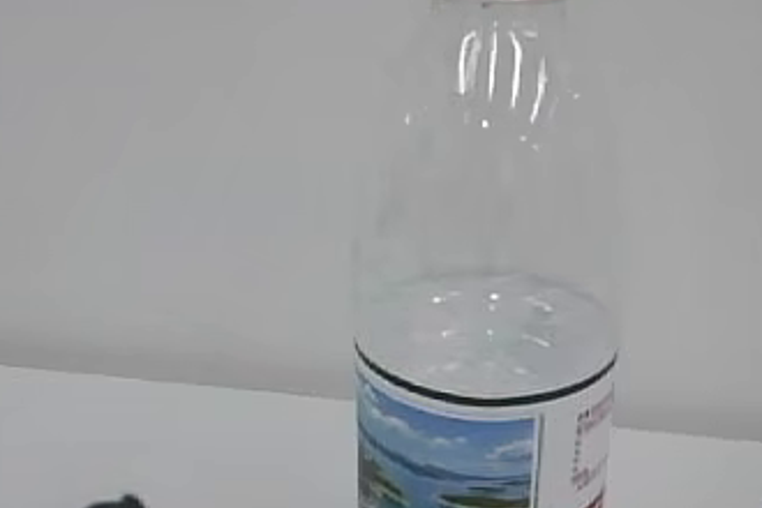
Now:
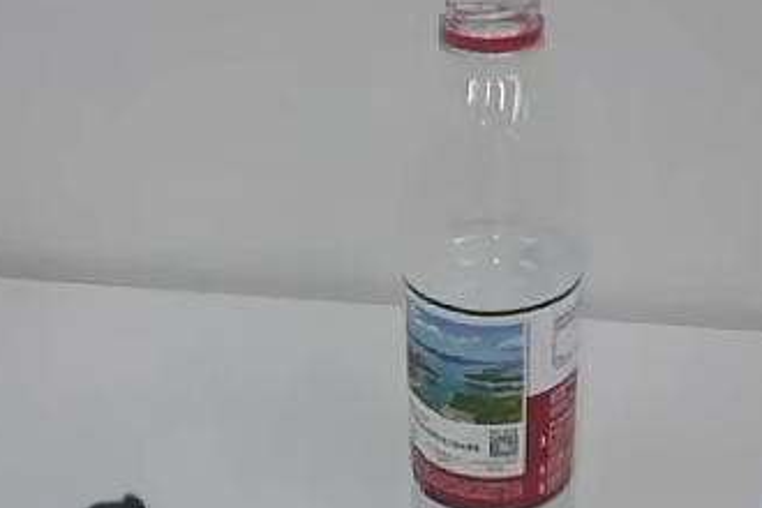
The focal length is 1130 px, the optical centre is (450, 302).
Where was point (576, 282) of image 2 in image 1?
[610, 362]
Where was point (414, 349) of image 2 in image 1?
[368, 455]
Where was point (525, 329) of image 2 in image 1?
[535, 427]
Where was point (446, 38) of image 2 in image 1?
out of view
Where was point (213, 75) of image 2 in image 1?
[129, 109]
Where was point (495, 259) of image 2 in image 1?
[494, 320]
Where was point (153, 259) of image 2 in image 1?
[48, 343]
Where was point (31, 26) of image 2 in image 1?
out of view
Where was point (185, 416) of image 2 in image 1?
out of view
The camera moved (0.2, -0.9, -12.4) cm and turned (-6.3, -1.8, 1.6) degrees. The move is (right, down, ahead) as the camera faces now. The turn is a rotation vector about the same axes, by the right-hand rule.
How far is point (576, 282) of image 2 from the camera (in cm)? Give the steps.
In image 1: (610, 362)
Lens distortion: small
Corrected for the turn = (610, 362) rotated by (6.3, 1.8, -1.6) degrees = (646, 233)
Parallax in x = 646 − 576 = 70 px
Pixels from centre = 646 − 450 = 196 px
Depth = (focal length × move right − pixels from centre × move ahead) ÷ parallax = (1130 × 0.2 − 196 × (-12.4)) ÷ 70 = (226 − (-2430.4)) ÷ 70 = 2656.4 ÷ 70 = 37.9 cm
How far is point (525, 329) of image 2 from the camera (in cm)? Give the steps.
In image 1: (535, 427)
Lens distortion: small
Corrected for the turn = (535, 427) rotated by (6.3, 1.8, -1.6) degrees = (572, 300)
Parallax in x = 572 − 525 = 47 px
Pixels from centre = 572 − 450 = 122 px
Depth = (focal length × move right − pixels from centre × move ahead) ÷ parallax = (1130 × 0.2 − 122 × (-12.4)) ÷ 47 = (226 − (-1512.8)) ÷ 47 = 1738.8 ÷ 47 = 37.0 cm
